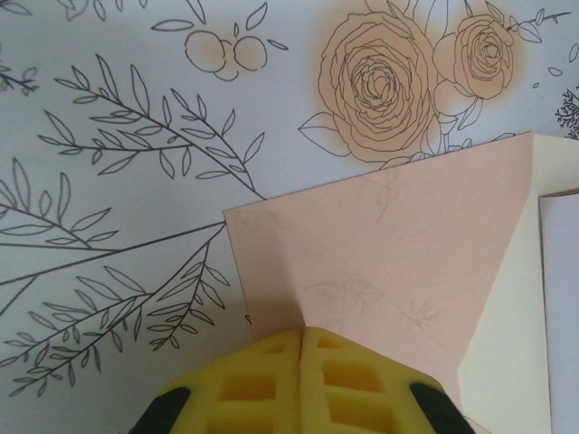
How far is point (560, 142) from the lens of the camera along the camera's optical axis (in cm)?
12.9

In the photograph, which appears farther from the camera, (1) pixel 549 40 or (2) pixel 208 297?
(1) pixel 549 40

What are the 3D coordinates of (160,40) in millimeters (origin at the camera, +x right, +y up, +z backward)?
(-29, 39, -76)

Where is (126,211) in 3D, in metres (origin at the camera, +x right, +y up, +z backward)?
(-0.036, 0.001, -0.077)

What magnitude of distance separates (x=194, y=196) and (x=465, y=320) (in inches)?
3.79

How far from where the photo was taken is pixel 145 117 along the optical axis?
76mm

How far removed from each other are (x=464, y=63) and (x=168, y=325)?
4.47 inches

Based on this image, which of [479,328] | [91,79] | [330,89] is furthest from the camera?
[479,328]

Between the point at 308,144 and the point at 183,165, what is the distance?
0.032 m

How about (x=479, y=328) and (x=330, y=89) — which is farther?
(x=479, y=328)

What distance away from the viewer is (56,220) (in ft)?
0.236

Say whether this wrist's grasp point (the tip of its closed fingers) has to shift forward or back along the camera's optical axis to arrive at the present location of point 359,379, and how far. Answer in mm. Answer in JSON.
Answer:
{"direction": "back", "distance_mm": 22}

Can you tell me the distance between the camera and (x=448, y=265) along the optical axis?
0.368 feet

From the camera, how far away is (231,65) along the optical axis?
8.2 cm

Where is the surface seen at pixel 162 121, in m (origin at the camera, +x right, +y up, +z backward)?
(-0.029, 0.021, -0.078)

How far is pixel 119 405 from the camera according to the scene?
0.079 meters

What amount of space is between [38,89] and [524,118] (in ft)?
0.461

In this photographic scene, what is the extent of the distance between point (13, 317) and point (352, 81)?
9.5 cm

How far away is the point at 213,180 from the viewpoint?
0.083 m

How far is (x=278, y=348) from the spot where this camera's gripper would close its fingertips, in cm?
1.5

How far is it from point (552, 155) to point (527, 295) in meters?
0.052

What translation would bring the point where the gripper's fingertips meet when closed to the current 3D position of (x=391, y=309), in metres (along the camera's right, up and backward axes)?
(0.028, 0.007, -0.011)

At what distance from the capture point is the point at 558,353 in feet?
0.452

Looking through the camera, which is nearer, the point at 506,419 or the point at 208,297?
the point at 208,297

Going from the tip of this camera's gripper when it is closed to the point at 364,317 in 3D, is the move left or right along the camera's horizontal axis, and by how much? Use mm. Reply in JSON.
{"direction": "right", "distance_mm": 19}

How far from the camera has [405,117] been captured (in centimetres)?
10.2

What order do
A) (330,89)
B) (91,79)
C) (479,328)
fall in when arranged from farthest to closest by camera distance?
(479,328) → (330,89) → (91,79)
